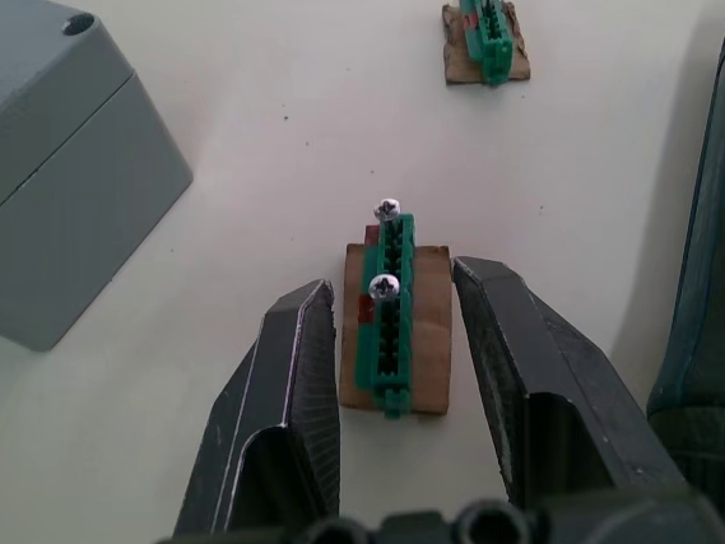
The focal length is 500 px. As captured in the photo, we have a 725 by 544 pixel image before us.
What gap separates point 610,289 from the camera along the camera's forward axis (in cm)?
11.4

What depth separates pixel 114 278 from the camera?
12.8 cm

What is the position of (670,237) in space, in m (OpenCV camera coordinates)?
(0.074, -0.008, 0.119)

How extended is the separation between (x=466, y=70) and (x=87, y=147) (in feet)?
0.351

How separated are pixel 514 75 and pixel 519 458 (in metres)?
0.118

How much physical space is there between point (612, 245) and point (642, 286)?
0.012 metres

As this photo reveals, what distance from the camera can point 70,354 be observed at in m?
0.115

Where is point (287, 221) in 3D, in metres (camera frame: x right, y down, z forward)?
(-0.020, -0.013, 0.131)

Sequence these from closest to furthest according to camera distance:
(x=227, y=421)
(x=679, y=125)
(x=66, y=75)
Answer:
(x=227, y=421)
(x=66, y=75)
(x=679, y=125)

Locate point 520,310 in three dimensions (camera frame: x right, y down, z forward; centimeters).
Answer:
(2.4, 0.6, 7.5)

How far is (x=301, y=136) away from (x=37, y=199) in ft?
0.225

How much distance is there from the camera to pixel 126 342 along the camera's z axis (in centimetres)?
11.7

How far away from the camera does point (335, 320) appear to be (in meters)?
0.117

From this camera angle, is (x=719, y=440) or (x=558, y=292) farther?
(x=558, y=292)

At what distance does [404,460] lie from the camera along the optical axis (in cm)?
10.0

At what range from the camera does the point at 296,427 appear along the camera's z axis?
0.212 ft

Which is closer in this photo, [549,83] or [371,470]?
[371,470]

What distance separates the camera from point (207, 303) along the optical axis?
12.1 cm

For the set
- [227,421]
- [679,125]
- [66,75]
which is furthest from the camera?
[679,125]

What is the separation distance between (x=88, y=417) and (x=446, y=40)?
145mm

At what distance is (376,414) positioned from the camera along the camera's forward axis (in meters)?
0.107

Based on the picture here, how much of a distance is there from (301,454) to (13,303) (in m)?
0.084

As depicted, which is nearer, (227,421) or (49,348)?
(227,421)
